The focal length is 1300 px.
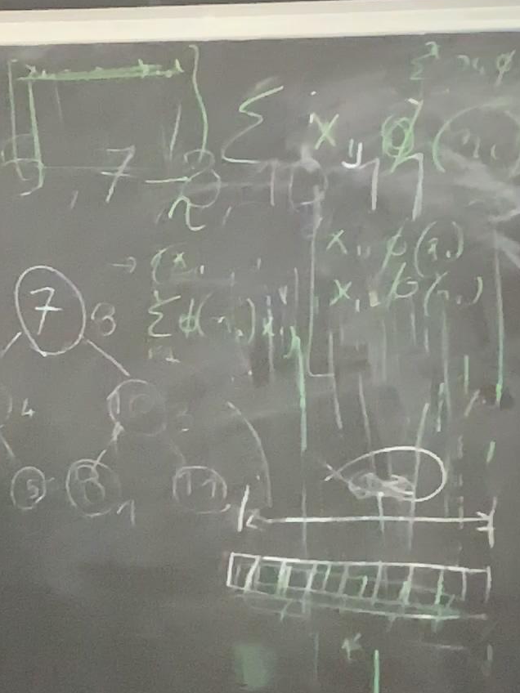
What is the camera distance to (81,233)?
1.42m

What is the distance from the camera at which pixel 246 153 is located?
138cm

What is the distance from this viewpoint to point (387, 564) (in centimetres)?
147

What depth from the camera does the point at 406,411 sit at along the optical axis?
4.68 feet

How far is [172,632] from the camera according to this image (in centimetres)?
152

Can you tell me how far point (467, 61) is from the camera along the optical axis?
134 cm

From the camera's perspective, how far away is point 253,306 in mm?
1416

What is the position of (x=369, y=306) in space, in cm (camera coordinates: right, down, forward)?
(12, -4, 140)

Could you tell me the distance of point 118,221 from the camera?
55.5 inches

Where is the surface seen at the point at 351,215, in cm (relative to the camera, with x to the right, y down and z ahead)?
(10, -14, 138)

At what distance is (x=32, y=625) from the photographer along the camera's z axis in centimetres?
154

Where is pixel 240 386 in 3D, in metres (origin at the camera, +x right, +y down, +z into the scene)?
(-0.02, 0.04, 1.44)
